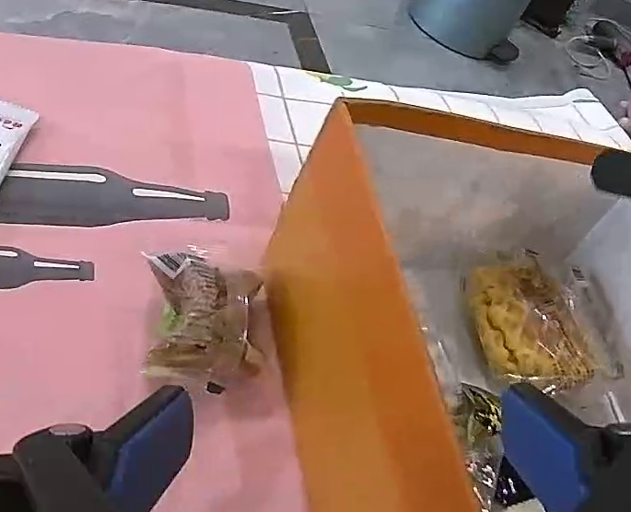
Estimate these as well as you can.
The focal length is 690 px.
> Of the surface at column 584, row 317 and the surface at column 604, row 448, is the latter farther from the camera?
no
> Depth-wise, which is further back, the surface at column 585, row 191 or the surface at column 196, row 500?
Looks like the surface at column 585, row 191.
> Going by depth from the camera, is the surface at column 422, row 241 the nearer one relative to the surface at column 405, row 297?
no
> Report the depth value at the surface at column 150, row 29.
About 1181 mm from the camera.
> How much distance lies between the surface at column 584, row 317 and the surface at column 196, row 500, point to point?
The distance is about 246 mm.
> How far from the surface at column 604, row 448 is the surface at column 405, row 297?
About 139 mm, straight-line.
